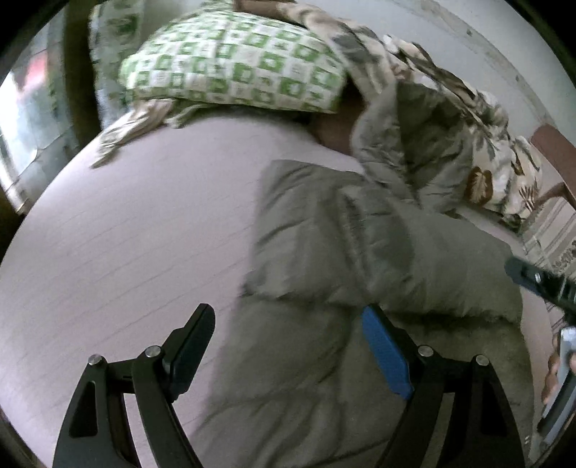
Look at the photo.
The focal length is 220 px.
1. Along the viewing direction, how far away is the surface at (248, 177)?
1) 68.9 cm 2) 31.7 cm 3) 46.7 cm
2)
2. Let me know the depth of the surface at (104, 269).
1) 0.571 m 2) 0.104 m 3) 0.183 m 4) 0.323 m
3)
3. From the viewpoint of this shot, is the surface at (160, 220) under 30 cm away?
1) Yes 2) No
1)
